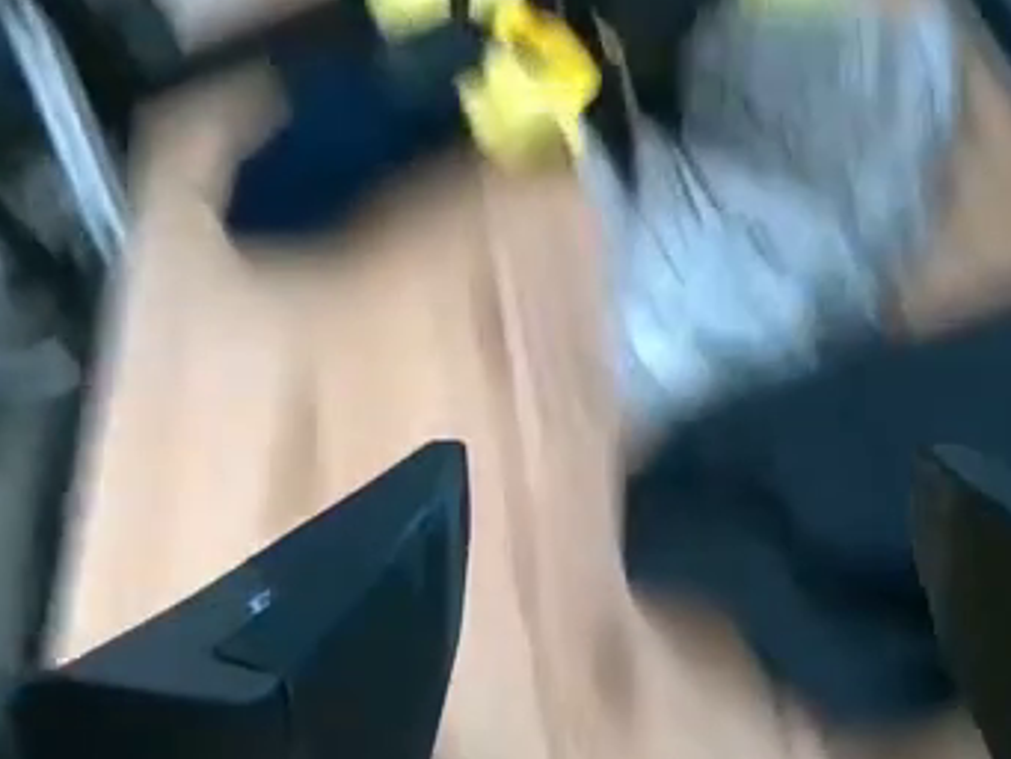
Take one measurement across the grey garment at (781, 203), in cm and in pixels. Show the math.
True size ≈ 15.2 cm
Opposite edges: (612, 231), (931, 179)
Size in pixels = sqrt((931 - 612)^2 + (231 - 179)^2) = 323 px
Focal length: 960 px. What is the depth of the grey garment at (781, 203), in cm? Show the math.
Depth = focal length * true size / size in pixels = 960 * 15.2 / 323 = 45.2 cm
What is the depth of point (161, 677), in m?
0.057
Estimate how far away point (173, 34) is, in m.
0.684
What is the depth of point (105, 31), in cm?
60.8
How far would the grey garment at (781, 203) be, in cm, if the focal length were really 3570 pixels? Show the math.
Depth = focal length * true size / size in pixels = 3570 * 15.2 / 323 = 168.0 cm
